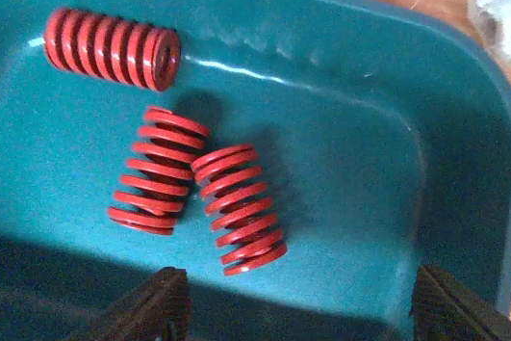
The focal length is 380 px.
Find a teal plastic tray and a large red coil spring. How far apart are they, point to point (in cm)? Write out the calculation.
Teal plastic tray: pixel (383, 122), depth: about 18.9 cm
Large red coil spring: pixel (92, 44), depth: about 16.5 cm
Difference across the image: about 13.8 cm
Depth difference = 18.9 - 16.5 = 2.4 cm
Straight-line distance = sqrt(difference across the image^2 + depth difference^2) = sqrt(13.8^2 + 2.4^2) = 14.0 cm
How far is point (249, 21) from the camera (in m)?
0.15
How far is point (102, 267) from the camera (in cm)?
17.4
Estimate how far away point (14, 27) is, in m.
0.18
